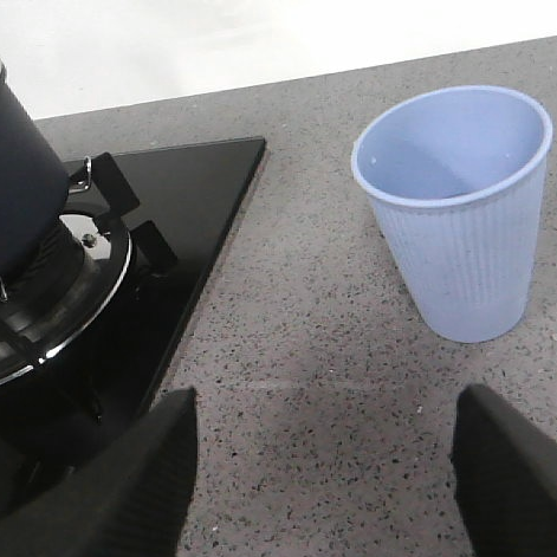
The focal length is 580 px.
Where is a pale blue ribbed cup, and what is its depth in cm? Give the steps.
Pixel: (451, 164)
Edge pixels: (426, 322), (460, 87)
Span in pixels = √((460 − 426)² + (322 − 87)²) = 237 px
Physical span ≈ 11.7 cm
Distance = focal length × physical span / span in pixels = 580 × 11.7 / 237 = 28.6 cm
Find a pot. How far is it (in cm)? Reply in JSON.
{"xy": [10, 180], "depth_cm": 33.8}
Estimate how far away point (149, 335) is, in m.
0.36
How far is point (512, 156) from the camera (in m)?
0.27
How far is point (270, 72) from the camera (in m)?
0.56
